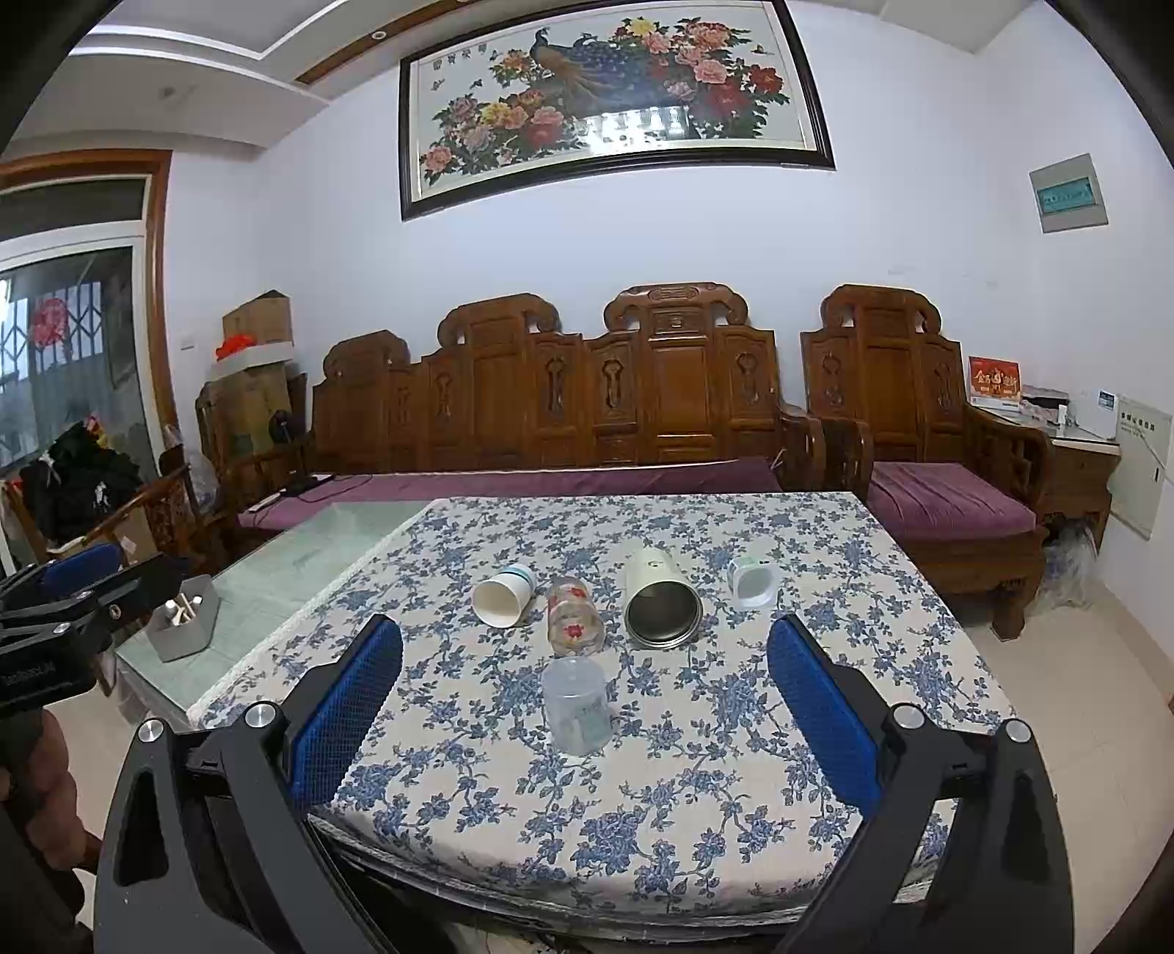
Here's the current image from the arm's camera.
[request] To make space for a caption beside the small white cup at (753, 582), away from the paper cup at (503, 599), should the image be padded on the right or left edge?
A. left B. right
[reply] B. right
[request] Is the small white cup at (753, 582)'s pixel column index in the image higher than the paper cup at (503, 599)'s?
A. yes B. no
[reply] A. yes
